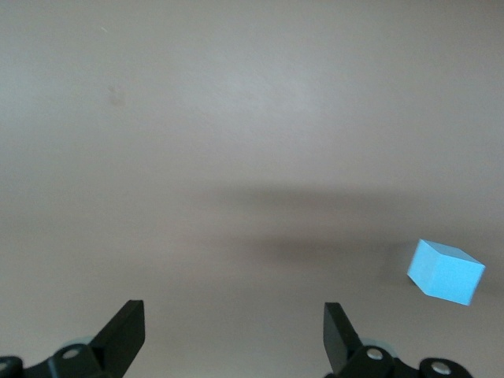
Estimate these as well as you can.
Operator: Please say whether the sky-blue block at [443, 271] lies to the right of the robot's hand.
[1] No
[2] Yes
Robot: [2] Yes
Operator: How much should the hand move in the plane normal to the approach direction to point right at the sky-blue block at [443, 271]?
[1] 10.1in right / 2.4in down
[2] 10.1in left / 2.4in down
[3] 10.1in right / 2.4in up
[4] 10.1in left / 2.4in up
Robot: [1] 10.1in right / 2.4in down
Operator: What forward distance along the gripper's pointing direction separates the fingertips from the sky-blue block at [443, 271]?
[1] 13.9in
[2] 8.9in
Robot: [2] 8.9in
